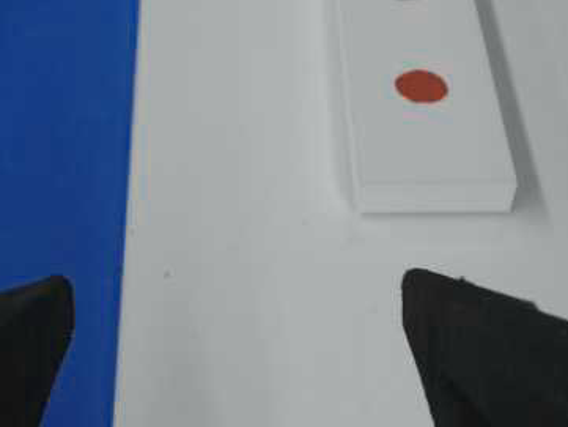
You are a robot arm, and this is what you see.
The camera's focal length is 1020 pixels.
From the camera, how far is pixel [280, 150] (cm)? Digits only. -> 39.7
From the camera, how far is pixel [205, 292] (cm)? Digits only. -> 35.4
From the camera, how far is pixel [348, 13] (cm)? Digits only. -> 42.8
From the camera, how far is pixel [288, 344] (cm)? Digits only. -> 33.9
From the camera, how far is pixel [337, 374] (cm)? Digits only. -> 33.1
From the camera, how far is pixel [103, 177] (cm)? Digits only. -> 39.0
